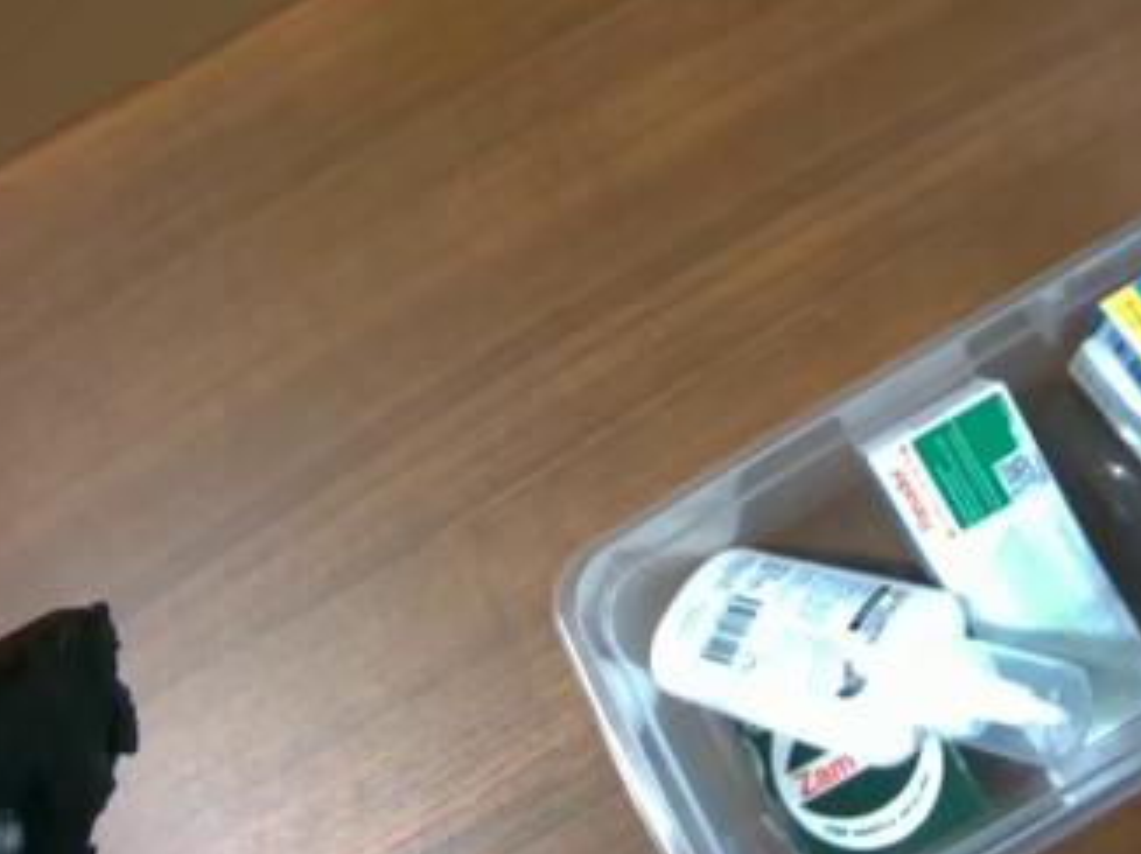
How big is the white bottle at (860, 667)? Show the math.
Real span ≈ 14.0 cm
Edge pixels: (660, 624), (1087, 716)
Apparent span = √((1087 - 660)² + (716 - 624)²) = 437 px
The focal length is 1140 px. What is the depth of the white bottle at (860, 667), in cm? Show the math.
Depth = focal length × real span / apparent span = 1140 × 14.0 / 437 = 36.5 cm
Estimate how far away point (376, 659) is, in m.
0.444
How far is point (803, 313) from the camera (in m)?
0.467
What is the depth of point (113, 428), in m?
0.503
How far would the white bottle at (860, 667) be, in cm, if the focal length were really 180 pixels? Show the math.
Depth = focal length × real span / apparent span = 180 × 14.0 / 437 = 5.8 cm
